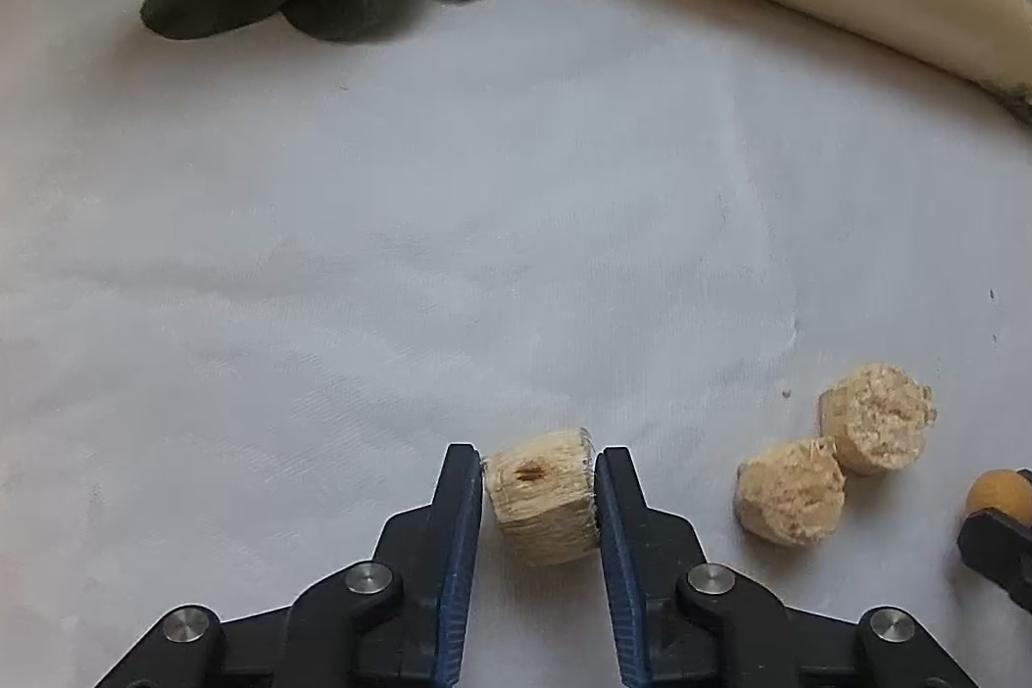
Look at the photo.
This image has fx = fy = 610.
If a bug swapped left and right in a detector, which object would it wrongly call the right one, the pale cane chunk at 789,495 or the pale cut chunk at 539,481?
the pale cut chunk
After trading the spots of the pale cut chunk at 539,481 and the pale cane chunk at 789,495, which way would the pale cut chunk at 539,481 have moved in the picture, right or left?
right
